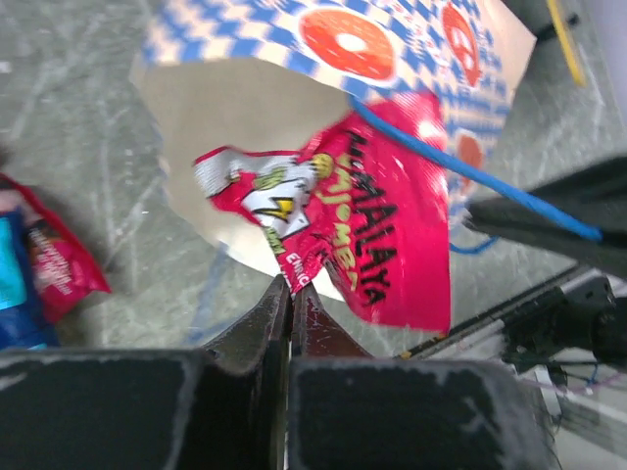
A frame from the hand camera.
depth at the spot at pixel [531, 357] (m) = 0.512
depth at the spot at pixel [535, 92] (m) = 0.549
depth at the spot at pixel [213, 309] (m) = 0.413
